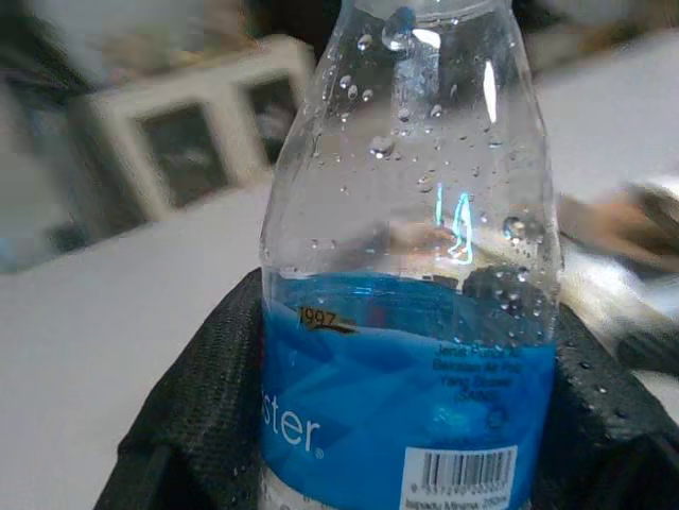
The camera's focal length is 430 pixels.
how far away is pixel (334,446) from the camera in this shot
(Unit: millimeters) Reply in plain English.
Around 61 mm.
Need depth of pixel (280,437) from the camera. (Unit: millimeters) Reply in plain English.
Somewhere near 65 mm.
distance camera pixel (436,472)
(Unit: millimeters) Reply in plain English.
Roughly 59 mm from the viewpoint.
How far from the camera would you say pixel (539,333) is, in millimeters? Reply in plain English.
The depth is 62 mm.
